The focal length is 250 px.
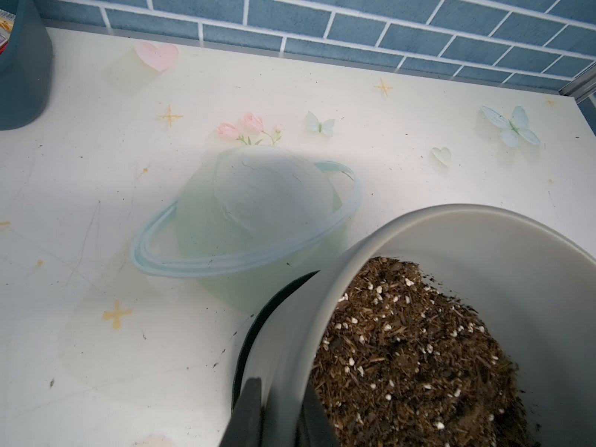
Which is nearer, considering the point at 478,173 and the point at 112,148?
the point at 112,148

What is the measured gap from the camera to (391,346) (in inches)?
6.52

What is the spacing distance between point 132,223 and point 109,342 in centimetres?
10.4

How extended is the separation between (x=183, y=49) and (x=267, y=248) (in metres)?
0.284

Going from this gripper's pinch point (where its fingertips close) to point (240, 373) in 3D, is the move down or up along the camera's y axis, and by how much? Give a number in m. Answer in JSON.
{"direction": "down", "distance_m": 0.071}

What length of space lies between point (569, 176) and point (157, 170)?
0.651 meters

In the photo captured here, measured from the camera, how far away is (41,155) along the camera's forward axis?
0.784ft

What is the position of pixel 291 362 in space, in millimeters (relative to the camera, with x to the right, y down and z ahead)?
(-2, 42, 78)

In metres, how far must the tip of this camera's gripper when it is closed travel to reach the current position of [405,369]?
0.107

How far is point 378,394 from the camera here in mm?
151

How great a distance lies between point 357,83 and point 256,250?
0.995ft

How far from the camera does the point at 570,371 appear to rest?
15.3 centimetres

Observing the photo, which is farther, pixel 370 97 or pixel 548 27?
pixel 548 27

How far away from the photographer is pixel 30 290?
0.642 ft

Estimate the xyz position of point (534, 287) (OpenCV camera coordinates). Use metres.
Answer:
(0.131, 0.034, 0.149)

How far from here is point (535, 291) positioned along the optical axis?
15.0 cm

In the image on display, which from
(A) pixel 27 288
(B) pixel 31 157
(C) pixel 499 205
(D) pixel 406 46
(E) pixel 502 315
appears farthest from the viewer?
(D) pixel 406 46

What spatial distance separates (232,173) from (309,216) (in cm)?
10.2

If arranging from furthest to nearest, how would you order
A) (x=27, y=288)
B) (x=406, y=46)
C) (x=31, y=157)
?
(x=406, y=46) → (x=31, y=157) → (x=27, y=288)

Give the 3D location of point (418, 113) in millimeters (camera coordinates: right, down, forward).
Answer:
(188, -162, 426)

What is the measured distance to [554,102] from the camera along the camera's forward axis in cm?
55.4

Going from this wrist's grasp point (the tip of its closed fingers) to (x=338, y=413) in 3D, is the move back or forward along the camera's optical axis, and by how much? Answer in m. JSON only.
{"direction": "forward", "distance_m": 0.051}

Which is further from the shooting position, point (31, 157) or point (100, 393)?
point (31, 157)

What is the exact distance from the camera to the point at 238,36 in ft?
1.252

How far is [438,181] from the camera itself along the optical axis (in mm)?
381

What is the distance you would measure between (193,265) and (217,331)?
0.212ft

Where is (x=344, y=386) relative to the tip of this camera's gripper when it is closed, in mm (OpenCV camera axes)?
(36, 37, 58)
